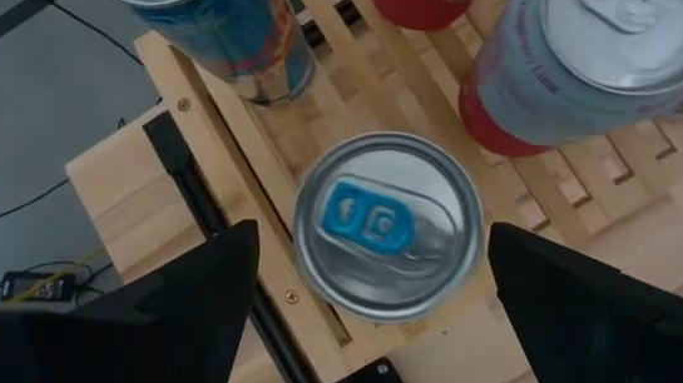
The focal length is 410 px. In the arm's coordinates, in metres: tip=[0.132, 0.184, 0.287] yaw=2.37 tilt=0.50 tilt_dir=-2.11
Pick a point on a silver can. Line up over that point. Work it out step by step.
Silver can: pixel (387, 222)
Where the gripper would land: (384, 244)
Error right in the picture ≈ 0.001 m
Error up in the picture ≈ 0.006 m
Picture right, in the arm's axes = (cos(yaw), sin(yaw)) = (cos(2.37), sin(2.37)) = (-0.717, 0.697)
Picture up, in the arm's axes = (-sin(yaw), cos(yaw)) = (-0.697, -0.717)
Move = error right × picture right + error up × picture up = 0.001 × (-0.717, 0.697) + 0.006 × (-0.697, -0.717) = (-0.005, -0.004) m
New position = tip + move = (0.132, 0.184) + (-0.005, -0.004) = (0.127, 0.180) m
Distance to move = √((-0.005)² + (-0.004)²) = 0.006 m
Already lined up (within 0.02 m)? 0.006 < 0.02, so yes
